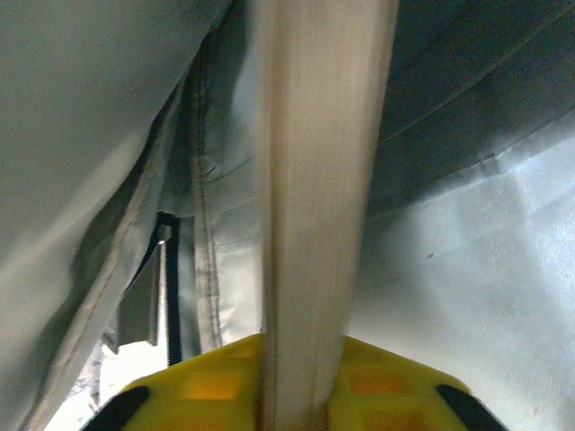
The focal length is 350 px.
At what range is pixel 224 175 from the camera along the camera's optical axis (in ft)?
0.669

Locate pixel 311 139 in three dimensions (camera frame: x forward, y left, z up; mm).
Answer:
(50, -3, 11)

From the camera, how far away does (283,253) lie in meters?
0.052

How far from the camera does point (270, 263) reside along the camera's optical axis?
0.174 ft

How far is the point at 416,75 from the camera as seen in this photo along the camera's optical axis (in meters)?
0.115

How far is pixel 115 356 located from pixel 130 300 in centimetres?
18.3

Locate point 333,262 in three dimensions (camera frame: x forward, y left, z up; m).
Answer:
(0.056, -0.007, -0.008)

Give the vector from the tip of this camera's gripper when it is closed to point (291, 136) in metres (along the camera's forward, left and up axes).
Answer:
(-0.045, 0.001, 0.046)

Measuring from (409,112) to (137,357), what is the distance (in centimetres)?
44.3

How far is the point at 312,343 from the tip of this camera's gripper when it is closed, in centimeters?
3.8

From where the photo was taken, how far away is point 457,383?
0.064 meters

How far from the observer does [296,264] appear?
0.176 feet

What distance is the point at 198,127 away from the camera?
20.8 cm

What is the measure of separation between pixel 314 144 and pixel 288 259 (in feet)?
0.057

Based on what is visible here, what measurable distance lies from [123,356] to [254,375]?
486 millimetres

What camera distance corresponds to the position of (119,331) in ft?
1.216

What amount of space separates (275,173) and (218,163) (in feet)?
0.530

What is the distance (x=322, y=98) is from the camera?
49mm

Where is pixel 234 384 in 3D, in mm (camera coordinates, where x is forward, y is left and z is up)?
(66, 10, -32)

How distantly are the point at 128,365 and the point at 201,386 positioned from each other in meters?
0.462
